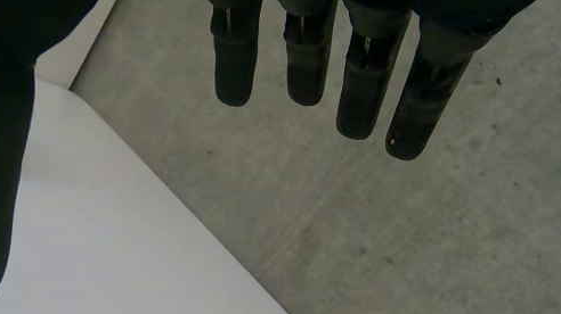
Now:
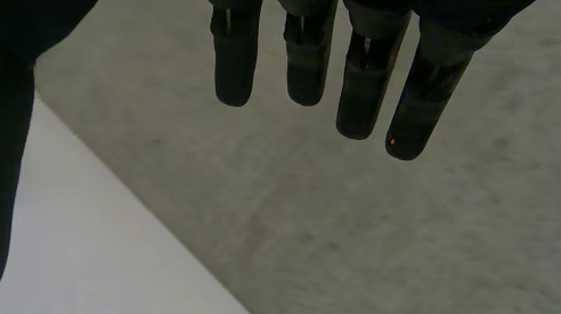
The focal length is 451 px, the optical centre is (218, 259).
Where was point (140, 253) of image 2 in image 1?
[194, 264]
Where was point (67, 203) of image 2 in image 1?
[124, 214]
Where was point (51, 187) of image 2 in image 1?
[109, 198]
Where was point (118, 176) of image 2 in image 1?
[168, 187]
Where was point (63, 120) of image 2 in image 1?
[115, 130]
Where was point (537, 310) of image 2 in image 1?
out of view
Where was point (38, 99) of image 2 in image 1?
[91, 110]
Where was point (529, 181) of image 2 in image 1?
out of view
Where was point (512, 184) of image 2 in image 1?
out of view
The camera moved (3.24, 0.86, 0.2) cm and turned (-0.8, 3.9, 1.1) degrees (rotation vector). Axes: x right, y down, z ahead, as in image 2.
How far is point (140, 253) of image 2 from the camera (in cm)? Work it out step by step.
In image 1: (194, 264)
Lens distortion: small
Without the rotation = (194, 264) rotated by (0.8, -3.9, -1.1) degrees = (163, 258)
Parallax in x = 163 - 140 = 23 px
Pixels from centre = 163 - 218 = -55 px
Depth = (focal length · move right - pixels from centre · move ahead) / parallax = (451 · 3.24 - (-55) · 0.2) / 23 = (1461.24 - (-11)) / 23 = 1472.24 / 23 = 64.0 cm
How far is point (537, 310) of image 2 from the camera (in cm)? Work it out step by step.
In image 1: out of view, so can't triangulate
Depth by eye ≈ 54.5 cm
